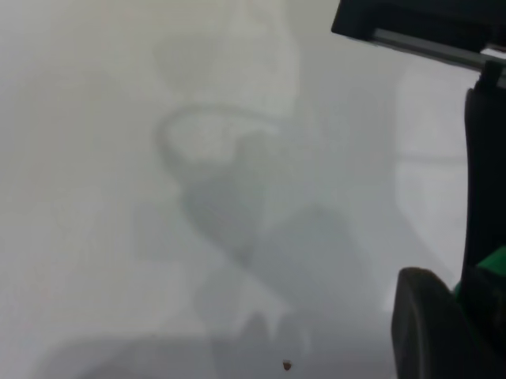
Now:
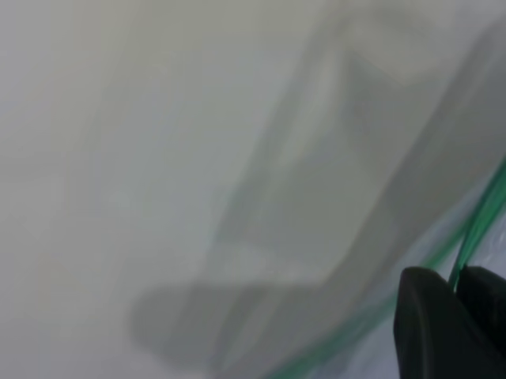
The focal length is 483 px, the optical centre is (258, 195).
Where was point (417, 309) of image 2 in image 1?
on the gripper
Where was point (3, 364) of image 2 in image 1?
out of view
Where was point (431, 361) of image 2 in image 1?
on the gripper
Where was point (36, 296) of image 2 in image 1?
out of view
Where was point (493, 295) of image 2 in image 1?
on the gripper
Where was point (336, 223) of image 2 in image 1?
out of view
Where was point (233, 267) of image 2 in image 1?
out of view
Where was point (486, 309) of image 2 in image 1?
on the gripper
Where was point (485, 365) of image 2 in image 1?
on the gripper
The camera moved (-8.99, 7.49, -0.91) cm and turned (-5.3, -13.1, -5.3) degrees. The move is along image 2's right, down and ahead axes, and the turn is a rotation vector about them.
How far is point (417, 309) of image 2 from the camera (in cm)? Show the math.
Same point in image 1: it moves with the camera, so can't triangulate
Depth ≈ 10.1 cm
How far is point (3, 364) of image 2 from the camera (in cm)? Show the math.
Same point in image 1: out of view, so can't triangulate
Depth ≈ 20.0 cm
